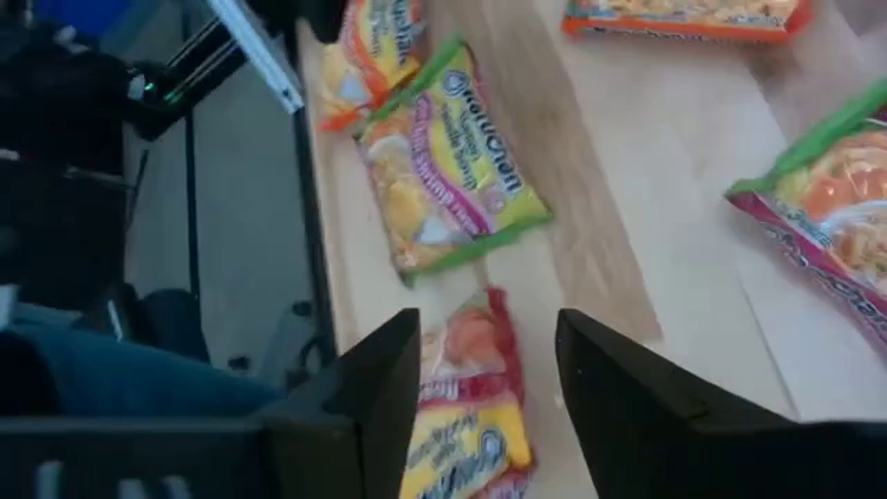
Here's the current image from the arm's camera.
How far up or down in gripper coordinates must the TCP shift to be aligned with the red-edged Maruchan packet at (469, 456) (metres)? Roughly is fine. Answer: 0.14 m down
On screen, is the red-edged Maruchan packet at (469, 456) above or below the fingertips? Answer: below
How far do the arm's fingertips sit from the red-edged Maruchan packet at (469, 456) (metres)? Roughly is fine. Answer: approximately 0.16 m
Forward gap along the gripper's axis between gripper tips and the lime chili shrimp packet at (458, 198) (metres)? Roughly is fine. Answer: approximately 0.19 m
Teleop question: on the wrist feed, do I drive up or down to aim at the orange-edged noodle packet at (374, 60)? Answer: up
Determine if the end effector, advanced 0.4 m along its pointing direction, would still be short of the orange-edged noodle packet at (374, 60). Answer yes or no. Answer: no
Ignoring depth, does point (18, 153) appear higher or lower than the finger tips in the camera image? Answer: higher
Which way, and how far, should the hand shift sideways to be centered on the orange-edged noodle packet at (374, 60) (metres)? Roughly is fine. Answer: 0.07 m left
